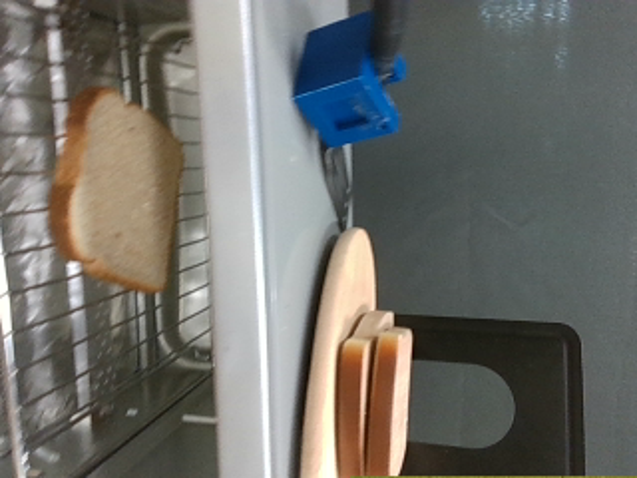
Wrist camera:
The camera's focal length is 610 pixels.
### From the camera, how far is point (466,329)? Use a full sentence.
Point (466,329) is at a depth of 42.6 centimeters.

### Estimate the camera's range to point (114,273). Use a full sentence.
Along the camera's viewing axis, point (114,273) is 33.0 centimeters out.

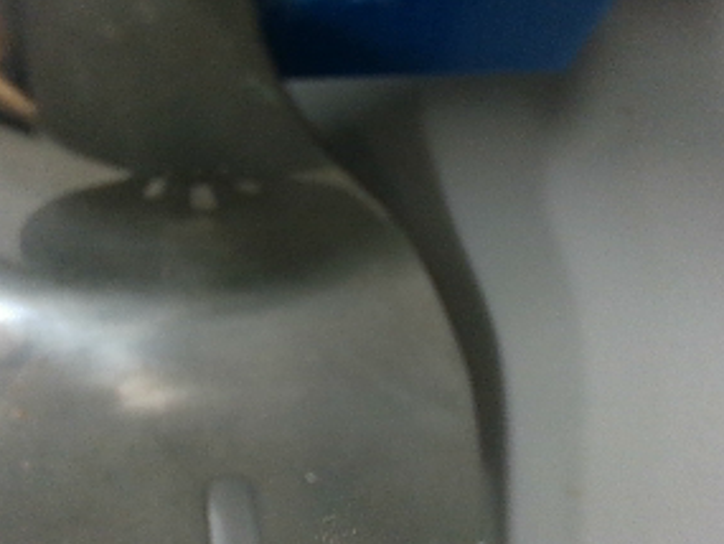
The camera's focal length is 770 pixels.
### From the camera, how far is point (649,319)? Use a full sentence.
Point (649,319) is at a depth of 7.3 centimeters.

### Estimate the camera's range to point (707,385). Use a full sentence.
Along the camera's viewing axis, point (707,385) is 7.5 centimeters out.

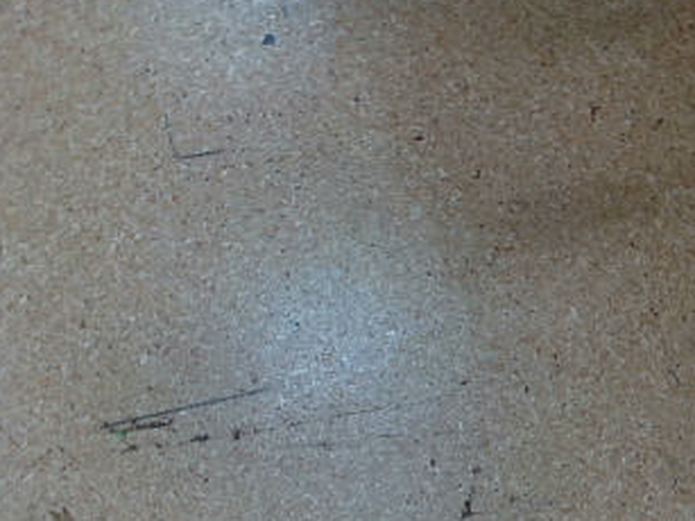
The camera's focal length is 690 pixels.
### From the camera, how far is point (198,436)? Use a full sentence.
Point (198,436) is at a depth of 24.7 centimeters.

### Estimate the camera's range to point (438,433). Use a full sentence.
Along the camera's viewing axis, point (438,433) is 24.3 centimeters out.

